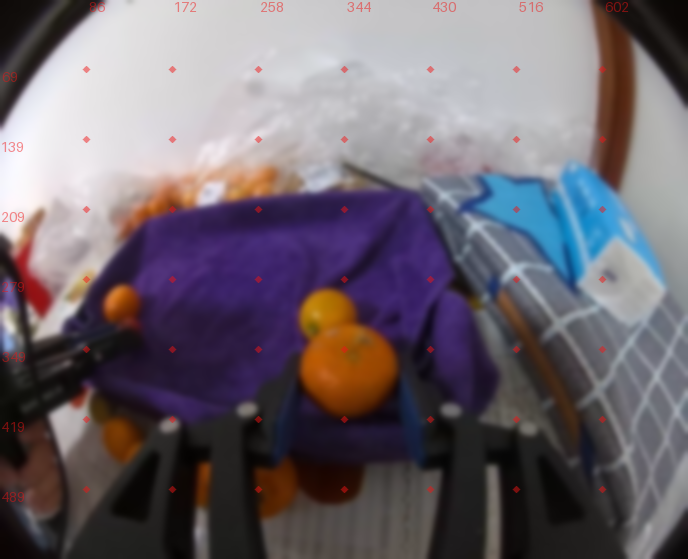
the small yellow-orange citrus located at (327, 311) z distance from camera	143 mm
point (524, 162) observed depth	278 mm
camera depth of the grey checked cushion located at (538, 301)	118 mm
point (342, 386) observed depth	94 mm
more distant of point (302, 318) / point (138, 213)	Point (138, 213)
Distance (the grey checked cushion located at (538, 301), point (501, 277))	29 mm
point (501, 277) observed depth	140 mm
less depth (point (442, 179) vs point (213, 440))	Point (213, 440)
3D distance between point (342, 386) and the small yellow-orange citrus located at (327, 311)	55 mm
